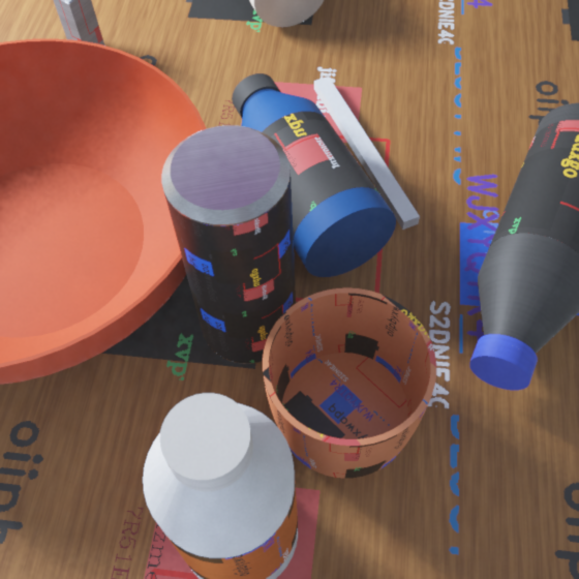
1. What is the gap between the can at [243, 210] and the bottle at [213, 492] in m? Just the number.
0.058
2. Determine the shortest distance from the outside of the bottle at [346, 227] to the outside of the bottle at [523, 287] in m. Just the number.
0.052
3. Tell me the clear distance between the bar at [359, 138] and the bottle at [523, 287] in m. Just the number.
0.048
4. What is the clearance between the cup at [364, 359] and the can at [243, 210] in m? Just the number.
0.008
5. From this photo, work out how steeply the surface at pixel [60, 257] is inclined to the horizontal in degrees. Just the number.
0
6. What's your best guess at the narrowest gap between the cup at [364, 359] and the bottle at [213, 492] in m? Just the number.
0.012
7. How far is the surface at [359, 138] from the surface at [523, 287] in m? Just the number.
0.163
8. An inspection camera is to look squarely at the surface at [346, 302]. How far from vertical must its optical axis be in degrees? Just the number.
89
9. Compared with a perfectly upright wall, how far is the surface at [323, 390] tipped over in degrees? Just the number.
90
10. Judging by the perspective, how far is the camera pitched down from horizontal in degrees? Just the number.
59
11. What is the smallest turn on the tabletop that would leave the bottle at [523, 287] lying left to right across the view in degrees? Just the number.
64
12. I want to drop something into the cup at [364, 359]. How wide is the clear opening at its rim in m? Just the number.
0.073
